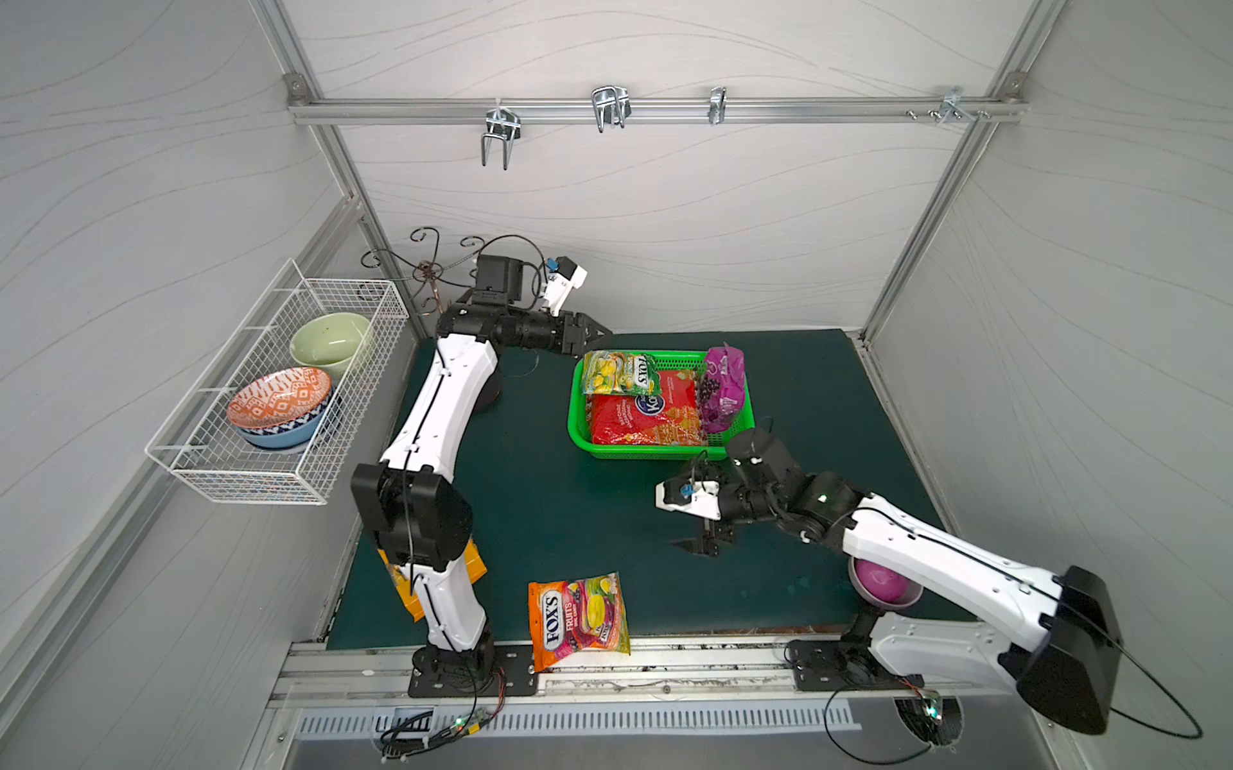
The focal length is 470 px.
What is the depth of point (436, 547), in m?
0.496
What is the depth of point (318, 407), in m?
0.601
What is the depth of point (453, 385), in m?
0.538
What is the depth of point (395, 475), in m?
0.492
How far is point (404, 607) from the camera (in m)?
0.756
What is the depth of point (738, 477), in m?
0.607
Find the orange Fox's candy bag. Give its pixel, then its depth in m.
(568, 617), 0.782 m
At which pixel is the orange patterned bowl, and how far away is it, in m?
(271, 398), 0.642 m
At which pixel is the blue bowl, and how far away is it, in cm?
(295, 430), 58.2 cm
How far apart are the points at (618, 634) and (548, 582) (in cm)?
15.3
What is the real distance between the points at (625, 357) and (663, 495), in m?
0.463
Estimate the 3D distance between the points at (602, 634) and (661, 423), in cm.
39.7
